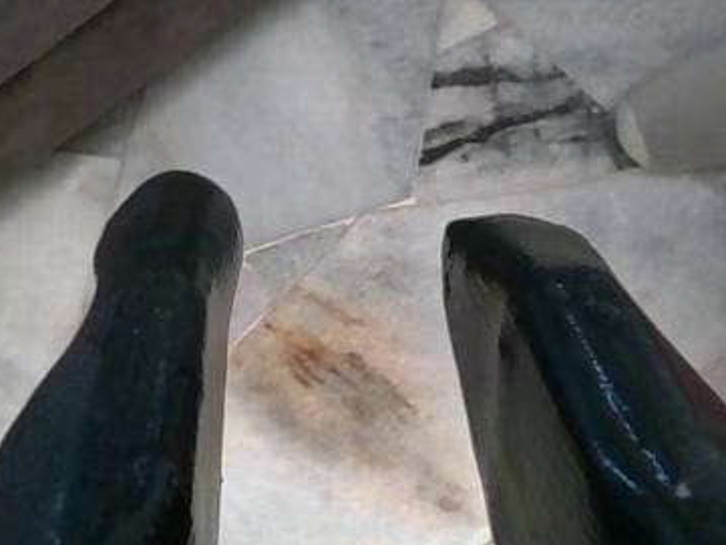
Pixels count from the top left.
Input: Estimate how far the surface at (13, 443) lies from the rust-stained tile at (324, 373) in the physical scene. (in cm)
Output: 64.7 centimetres
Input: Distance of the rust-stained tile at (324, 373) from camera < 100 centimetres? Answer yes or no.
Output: Yes
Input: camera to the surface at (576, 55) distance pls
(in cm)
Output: 75.3 centimetres
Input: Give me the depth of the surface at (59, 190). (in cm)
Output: 77.3 centimetres
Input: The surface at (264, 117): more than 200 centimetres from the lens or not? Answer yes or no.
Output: No
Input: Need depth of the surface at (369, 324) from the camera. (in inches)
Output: 27.9 inches
